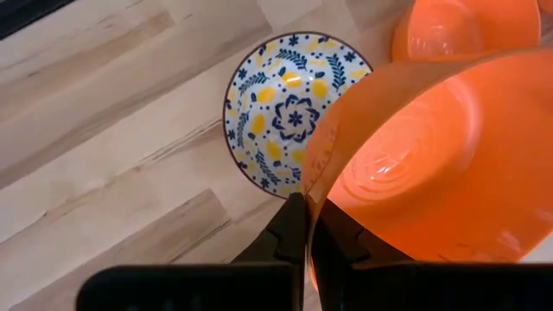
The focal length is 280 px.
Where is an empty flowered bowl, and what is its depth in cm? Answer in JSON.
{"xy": [289, 117], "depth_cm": 24.9}
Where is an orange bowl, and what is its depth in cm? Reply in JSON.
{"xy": [432, 164], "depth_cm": 14.5}
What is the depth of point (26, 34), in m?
0.22
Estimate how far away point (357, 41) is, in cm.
26.1
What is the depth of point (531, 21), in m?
0.23
